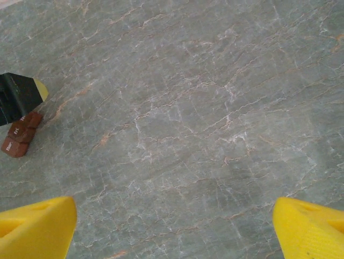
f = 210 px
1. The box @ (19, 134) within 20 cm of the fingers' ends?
no
